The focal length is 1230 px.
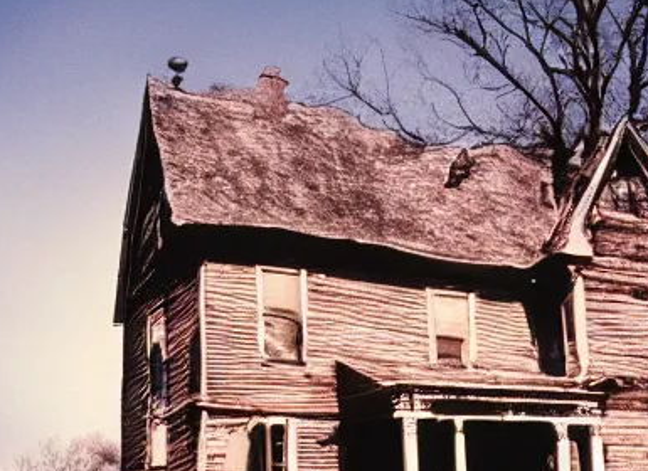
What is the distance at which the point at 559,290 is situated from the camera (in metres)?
28.0

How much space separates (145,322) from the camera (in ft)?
95.4

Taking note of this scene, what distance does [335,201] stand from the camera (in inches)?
1067

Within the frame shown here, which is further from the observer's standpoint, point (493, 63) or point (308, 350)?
point (493, 63)

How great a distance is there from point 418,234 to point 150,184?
22.5 feet

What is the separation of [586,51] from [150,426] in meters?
16.0

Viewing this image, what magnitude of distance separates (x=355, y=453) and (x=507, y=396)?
3410mm

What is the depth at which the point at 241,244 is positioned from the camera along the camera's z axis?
83.5 feet

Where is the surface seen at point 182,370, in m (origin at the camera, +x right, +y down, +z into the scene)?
(-2.96, 2.84, 25.90)

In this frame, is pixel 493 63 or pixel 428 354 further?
pixel 493 63

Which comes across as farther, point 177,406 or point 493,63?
point 493,63

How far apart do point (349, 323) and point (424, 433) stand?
2804 mm

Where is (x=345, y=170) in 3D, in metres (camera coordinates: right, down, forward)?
(0.51, -1.49, 28.53)

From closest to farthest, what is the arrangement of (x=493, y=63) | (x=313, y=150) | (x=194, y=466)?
(x=194, y=466), (x=313, y=150), (x=493, y=63)

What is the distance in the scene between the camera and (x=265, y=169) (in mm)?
27055

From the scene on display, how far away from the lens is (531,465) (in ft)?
86.1

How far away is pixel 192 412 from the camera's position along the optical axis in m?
24.3

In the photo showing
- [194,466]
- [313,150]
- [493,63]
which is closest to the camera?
[194,466]

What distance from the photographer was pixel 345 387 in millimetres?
25281

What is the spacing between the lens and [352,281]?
86.9 ft

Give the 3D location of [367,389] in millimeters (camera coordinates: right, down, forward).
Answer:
(870, 3064, 24441)

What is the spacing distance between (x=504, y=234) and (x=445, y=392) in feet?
19.5

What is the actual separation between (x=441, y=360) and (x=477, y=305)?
160 cm
